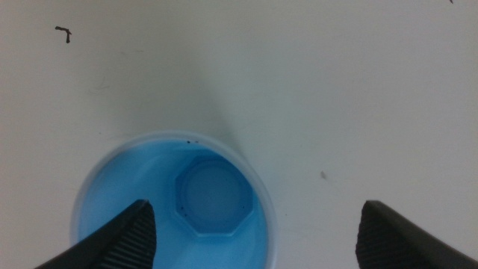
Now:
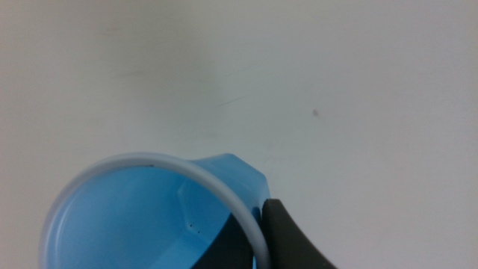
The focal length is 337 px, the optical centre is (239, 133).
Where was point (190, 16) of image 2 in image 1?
[156, 65]
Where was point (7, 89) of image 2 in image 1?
out of view
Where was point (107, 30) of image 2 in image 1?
[60, 86]
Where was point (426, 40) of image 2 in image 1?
[444, 82]
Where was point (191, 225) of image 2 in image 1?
out of view
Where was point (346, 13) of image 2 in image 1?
[344, 53]
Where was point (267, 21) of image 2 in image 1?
[248, 67]
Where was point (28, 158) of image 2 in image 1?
out of view
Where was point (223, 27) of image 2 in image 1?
[196, 76]
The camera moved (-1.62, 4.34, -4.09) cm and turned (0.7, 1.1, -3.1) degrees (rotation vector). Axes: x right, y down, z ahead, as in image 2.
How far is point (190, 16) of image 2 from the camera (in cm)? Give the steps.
In image 1: (156, 65)
Lens distortion: small
With the camera's turn undone = (156, 65) rotated by (-0.7, -1.1, 3.1) degrees = (153, 64)
Disparity in y = 64 - 16 = 48 px
Pixels from centre = 64 - 133 = -69 px
Depth = (focal length * move down - pixels from centre * move ahead) / disparity = (337 * 4.34 - (-69) * (-4.09)) / 48 = (1462.58 - 282.21) / 48 = 1180.37 / 48 = 24.6 cm
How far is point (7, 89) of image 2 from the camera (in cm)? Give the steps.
In image 1: out of view, so can't triangulate
Depth by eye: about 25.8 cm
